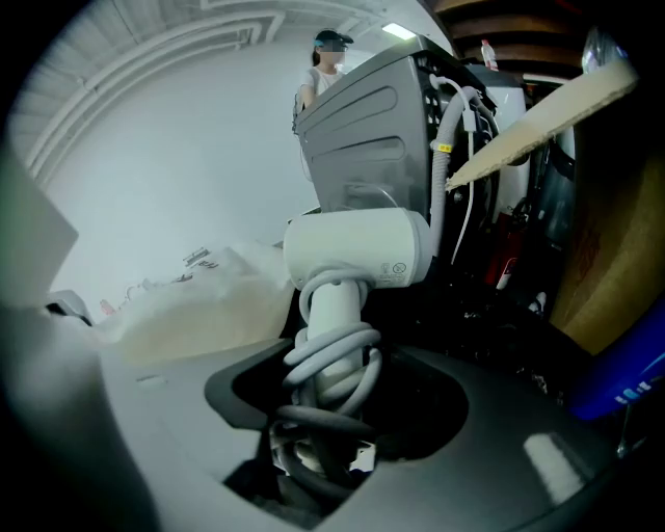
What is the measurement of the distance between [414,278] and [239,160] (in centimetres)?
190.6

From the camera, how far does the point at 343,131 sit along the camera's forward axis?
315mm

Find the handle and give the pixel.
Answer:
(334, 364)

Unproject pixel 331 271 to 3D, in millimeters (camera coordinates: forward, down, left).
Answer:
(118, 6, 2)

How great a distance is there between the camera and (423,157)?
0.686ft

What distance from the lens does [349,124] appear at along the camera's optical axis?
287 mm

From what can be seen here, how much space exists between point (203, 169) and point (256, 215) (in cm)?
75.5

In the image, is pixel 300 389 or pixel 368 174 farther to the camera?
pixel 368 174

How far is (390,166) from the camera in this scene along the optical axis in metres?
0.275

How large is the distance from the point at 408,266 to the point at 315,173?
1.858 ft

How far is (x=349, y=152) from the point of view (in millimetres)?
342

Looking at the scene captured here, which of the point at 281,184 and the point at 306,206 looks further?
the point at 306,206

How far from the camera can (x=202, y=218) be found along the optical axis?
1358 mm

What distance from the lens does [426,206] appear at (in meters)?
0.260

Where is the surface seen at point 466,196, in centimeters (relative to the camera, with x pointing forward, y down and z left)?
(24.0, -13.0, -25.5)

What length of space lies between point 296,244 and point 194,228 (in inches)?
77.84

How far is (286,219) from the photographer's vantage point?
72.41 inches

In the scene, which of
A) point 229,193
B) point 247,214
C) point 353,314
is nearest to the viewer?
point 353,314
